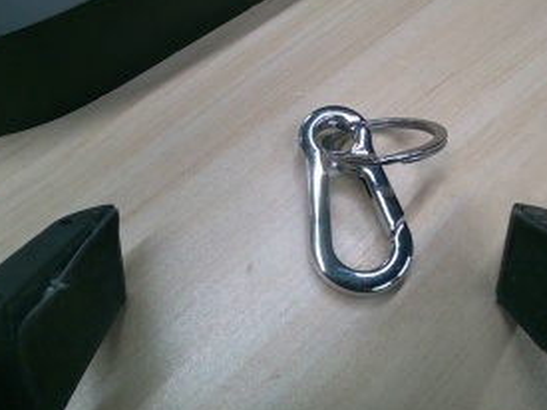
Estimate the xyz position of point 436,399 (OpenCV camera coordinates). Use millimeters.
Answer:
(34, 40, 91)

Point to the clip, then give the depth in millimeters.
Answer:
(357, 217), 109 millimeters

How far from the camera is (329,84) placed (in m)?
0.13

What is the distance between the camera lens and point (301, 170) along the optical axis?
0.376 ft

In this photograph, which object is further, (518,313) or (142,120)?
(142,120)

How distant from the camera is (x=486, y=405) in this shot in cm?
9.0

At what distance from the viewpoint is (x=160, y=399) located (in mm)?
89

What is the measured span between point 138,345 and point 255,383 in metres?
0.03

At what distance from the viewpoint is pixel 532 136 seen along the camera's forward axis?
0.12m

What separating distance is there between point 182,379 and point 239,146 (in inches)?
2.35

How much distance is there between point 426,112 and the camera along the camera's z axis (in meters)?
0.12

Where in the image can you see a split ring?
[402, 142]

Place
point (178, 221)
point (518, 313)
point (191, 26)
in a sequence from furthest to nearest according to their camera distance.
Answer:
point (191, 26) → point (178, 221) → point (518, 313)

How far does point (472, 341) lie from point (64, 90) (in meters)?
0.12

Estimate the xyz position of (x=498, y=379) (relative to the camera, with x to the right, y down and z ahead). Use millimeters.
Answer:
(48, 37, 93)

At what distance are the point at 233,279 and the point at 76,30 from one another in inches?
2.81

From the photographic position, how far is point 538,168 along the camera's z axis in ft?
0.38

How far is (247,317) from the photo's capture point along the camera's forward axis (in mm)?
97

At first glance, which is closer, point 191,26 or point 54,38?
point 54,38
